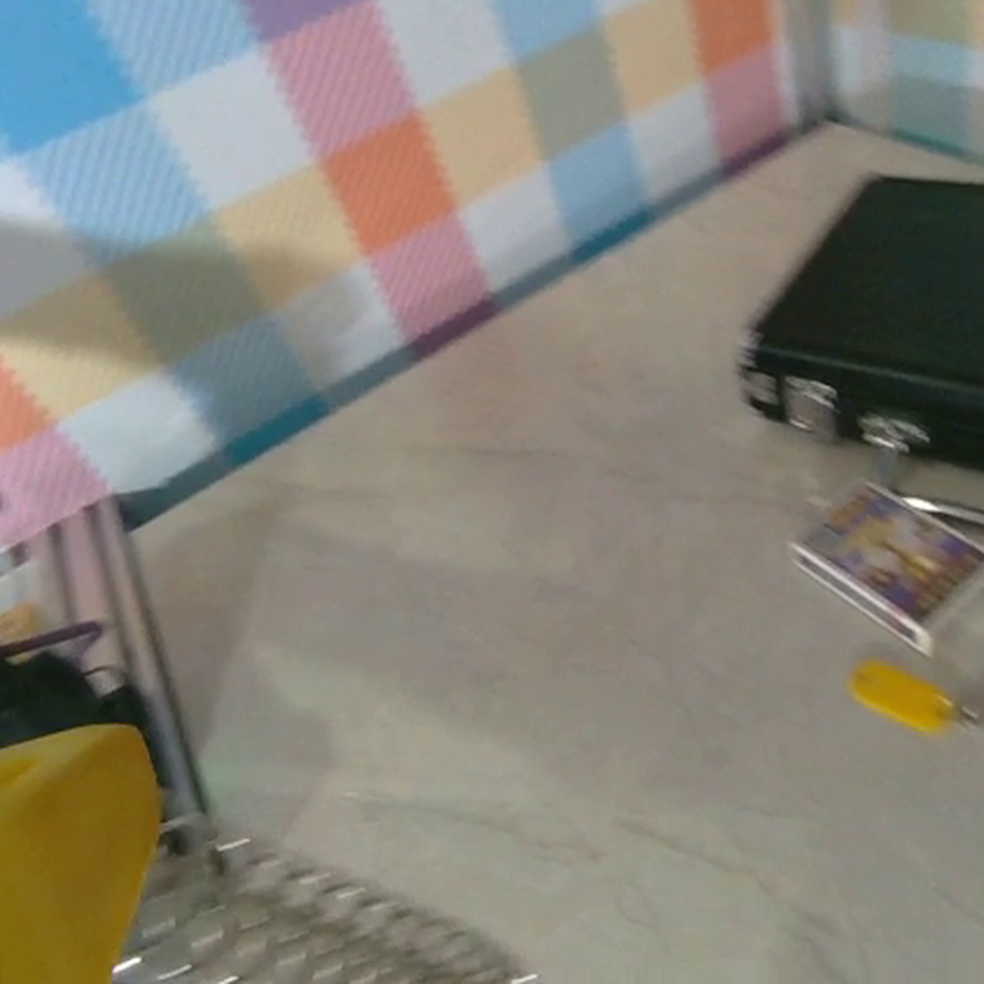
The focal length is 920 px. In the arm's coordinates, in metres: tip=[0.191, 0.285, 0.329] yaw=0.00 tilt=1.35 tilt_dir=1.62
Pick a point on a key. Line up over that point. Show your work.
Key: at (901, 695)
Spot straight below the gripper: below the picture
Error right in the picture ≈ 0.073 m
Error up in the picture ≈ 0.200 m
Picture right, in the arm's axes = (cos(yaw), sin(yaw)) = (cos(0.00), sin(0.00)) = (1.000, 0.000)
Picture up, in the arm's axes = (-sin(yaw), cos(yaw)) = (0.000, 1.000)
Move = error right × picture right + error up × picture up = 0.073 × (1.000, 0.000) + 0.200 × (0.000, 1.000) = (0.073, 0.200) m
New position = tip + move = (0.191, 0.285) + (0.073, 0.200) = (0.264, 0.485) m
Length of the move = √(0.073² + 0.200²) = 0.213 m
Already lined up (within 0.02 m)? 0.213 ≥ 0.02, so no
